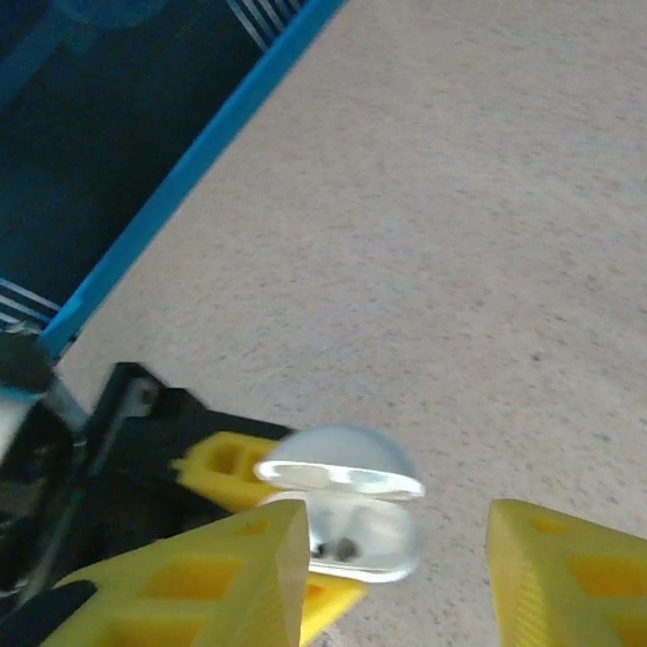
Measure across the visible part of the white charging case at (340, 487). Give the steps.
Actual size ≈ 5.1 cm
Endpoints: (301, 431), (403, 577)
Size in pixels = √((403 − 301)² + (577 − 431)²) = 178 px
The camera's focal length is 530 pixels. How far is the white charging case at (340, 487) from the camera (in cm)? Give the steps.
Depth = focal length × actual size ÷ size in pixels = 530 × 5.1 ÷ 178 = 15.2 cm
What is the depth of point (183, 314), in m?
0.547
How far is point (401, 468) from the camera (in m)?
0.148
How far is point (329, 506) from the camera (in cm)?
15.2
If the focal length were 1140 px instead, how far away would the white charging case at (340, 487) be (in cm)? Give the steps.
Depth = focal length × actual size ÷ size in pixels = 1140 × 5.1 ÷ 178 = 32.7 cm
